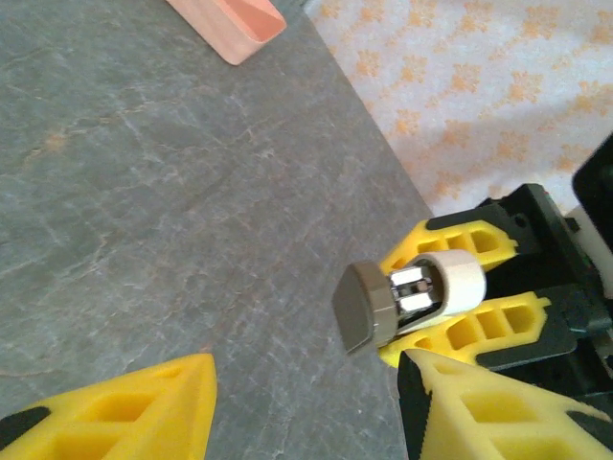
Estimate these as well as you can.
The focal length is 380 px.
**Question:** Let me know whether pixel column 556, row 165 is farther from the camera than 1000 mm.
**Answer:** no

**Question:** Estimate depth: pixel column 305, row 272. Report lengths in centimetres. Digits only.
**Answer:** 35.6

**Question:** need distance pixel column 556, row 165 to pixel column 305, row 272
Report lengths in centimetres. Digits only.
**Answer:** 50.2

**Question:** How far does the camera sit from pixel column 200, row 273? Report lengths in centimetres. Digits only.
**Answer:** 27.5

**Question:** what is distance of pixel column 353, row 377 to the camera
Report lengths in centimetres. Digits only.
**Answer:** 33.4

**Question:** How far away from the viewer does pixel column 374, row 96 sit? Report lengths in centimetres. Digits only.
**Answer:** 74.7

